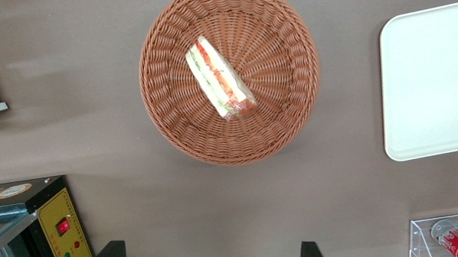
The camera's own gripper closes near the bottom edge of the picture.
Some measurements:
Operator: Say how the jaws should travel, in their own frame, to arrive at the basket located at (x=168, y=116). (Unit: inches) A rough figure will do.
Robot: Left by 4 inches, up by 2 inches, forward by 15 inches
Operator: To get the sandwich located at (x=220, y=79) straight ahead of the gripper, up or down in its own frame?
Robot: Up
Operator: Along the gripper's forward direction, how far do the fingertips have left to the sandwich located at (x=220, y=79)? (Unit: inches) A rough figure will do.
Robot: Approx. 12 inches
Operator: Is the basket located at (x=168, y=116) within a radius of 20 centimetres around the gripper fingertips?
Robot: Nope
